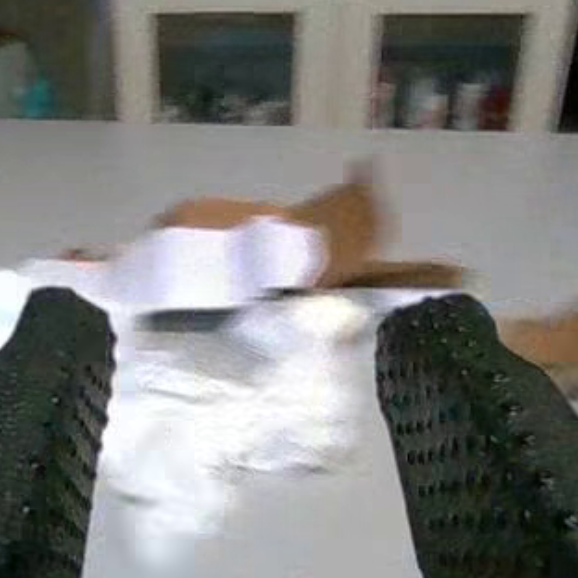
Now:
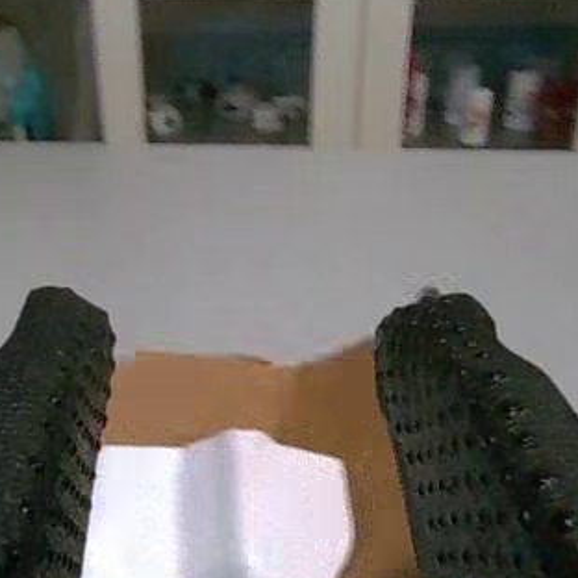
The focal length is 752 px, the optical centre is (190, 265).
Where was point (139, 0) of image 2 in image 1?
[151, 17]
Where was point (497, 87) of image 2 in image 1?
[447, 94]
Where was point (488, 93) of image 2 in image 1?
[440, 98]
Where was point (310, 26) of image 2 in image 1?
[291, 41]
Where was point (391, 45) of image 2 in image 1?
[360, 58]
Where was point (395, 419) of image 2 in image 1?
on the gripper
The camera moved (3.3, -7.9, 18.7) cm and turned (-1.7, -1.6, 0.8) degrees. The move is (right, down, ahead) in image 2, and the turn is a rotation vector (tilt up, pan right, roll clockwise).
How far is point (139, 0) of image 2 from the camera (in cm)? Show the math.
Match in image 1: (151, 17)
Lens distortion: small
With the camera's turn undone = (151, 17) rotated by (1.7, 1.6, -0.8) degrees = (168, -7)
Shift in x = 168 - 139 = 29 px
Pixels from centre = 168 - 190 = -22 px
Depth = (focal length × move right - pixels from centre × move ahead) / shift = (752 × 3.3 - (-22) × 18.7) / 29 = (2481.6 - (-411.4)) / 29 = 2893 / 29 = 99.8 cm
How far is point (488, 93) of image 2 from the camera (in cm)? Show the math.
Match in image 1: (440, 98)
Lens distortion: small
With the camera's turn undone = (440, 98) rotated by (1.7, 1.6, -0.8) degrees = (463, 69)
Shift in x = 463 - 488 = -25 px
Pixels from centre = 463 - 190 = 273 px
Depth = (focal length × move right - pixels from centre × move ahead) / shift = (752 × 3.3 - 273 × 18.7) / (-25) = (2481.6 - 5105.1) / (-25) = -2623.5 / (-25) = 104.9 cm
